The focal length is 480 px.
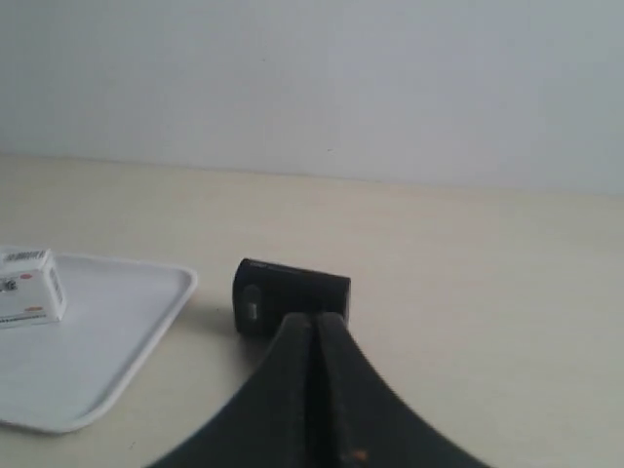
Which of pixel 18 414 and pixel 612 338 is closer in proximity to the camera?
pixel 18 414

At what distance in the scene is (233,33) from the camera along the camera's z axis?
627 millimetres

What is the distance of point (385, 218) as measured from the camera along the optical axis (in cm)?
60.2

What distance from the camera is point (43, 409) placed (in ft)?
1.16

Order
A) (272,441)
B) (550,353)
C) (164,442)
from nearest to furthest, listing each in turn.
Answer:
(272,441) < (164,442) < (550,353)

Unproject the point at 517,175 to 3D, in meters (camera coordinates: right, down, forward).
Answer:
(0.279, -0.053, 0.653)

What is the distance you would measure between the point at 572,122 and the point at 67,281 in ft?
2.00

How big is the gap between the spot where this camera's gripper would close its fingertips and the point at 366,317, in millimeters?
329

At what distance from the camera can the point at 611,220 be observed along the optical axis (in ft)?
1.95

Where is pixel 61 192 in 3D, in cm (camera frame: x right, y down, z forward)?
(-34.6, -3.1, 67.5)

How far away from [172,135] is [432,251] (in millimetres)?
424

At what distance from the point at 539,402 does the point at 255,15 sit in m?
0.52

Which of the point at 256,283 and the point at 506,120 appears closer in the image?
the point at 256,283

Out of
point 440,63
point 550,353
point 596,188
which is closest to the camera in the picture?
point 550,353

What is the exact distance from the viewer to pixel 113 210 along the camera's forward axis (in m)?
0.63

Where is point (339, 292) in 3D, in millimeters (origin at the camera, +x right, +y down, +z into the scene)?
(22, 59, 370)

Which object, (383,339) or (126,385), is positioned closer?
(126,385)

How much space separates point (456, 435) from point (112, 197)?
52.3cm

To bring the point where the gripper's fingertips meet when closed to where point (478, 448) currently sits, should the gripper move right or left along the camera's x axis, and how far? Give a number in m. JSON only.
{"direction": "right", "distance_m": 0.111}

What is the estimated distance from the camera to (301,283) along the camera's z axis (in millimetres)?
373

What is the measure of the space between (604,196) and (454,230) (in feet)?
0.77

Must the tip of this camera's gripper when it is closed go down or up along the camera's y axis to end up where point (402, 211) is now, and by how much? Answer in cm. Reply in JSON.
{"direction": "up", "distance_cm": 3.9}

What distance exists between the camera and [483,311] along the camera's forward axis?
0.45 m

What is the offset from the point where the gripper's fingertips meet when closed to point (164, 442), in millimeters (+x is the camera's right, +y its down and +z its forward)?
(-101, 121, 210)

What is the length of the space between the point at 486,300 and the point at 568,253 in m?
0.14

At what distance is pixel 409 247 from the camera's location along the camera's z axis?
1.780ft

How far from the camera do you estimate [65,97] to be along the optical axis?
2.393 feet
